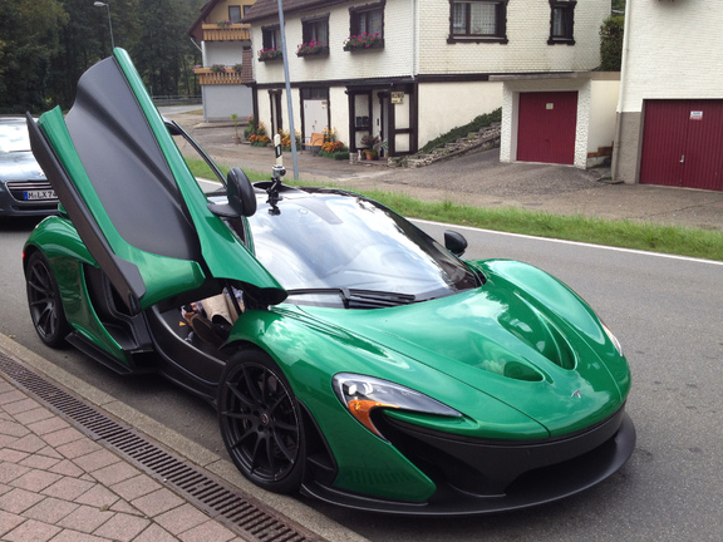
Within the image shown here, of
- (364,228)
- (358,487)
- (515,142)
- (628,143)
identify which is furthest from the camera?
(515,142)

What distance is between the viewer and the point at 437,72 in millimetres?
24639

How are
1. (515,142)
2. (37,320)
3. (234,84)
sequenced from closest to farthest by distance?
1. (37,320)
2. (515,142)
3. (234,84)

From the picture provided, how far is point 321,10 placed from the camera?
28.4 m

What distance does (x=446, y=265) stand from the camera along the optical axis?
14.2 ft

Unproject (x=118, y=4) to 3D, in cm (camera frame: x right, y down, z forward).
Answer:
(-2615, -2872, 7591)

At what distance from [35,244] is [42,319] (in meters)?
0.63

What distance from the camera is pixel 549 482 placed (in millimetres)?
3040

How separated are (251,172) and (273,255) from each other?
15.0 meters

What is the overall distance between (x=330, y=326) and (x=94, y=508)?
1.35m

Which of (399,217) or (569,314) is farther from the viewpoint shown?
(399,217)

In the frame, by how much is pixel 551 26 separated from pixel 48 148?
25341 mm

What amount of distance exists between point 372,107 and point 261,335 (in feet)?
82.3

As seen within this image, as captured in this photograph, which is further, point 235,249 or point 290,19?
point 290,19

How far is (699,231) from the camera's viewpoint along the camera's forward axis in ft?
34.5

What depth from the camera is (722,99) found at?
16.1m

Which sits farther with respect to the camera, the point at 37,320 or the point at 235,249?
the point at 37,320

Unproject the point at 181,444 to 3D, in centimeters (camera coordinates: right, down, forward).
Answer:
(-100, 97, 393)

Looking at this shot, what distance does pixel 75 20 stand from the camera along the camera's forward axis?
72.6 meters

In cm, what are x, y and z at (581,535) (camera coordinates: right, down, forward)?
(95, 115, 308)

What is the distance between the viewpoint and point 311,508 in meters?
3.30

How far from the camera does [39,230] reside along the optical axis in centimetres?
552

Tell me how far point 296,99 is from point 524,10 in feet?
36.1
